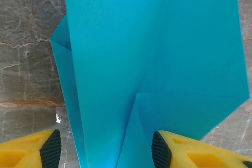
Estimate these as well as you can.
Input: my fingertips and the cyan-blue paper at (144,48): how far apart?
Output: I estimate 4.9 centimetres.
